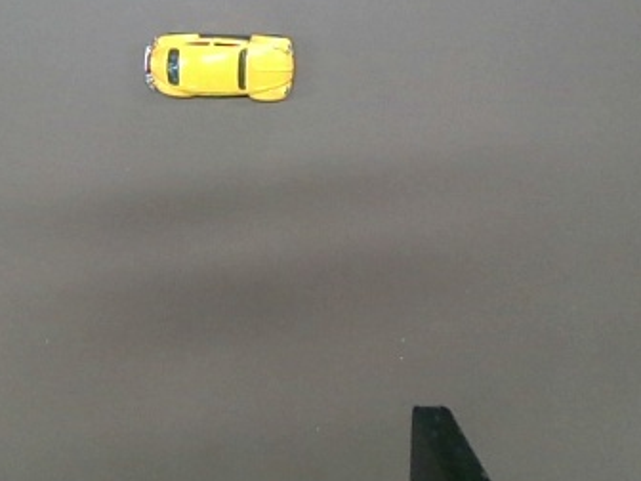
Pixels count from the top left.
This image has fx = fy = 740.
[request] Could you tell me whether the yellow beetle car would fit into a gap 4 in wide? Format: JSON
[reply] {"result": true}
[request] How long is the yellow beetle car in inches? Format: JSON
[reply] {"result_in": 4.3}
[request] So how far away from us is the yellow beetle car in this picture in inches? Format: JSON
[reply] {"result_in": 21.0}
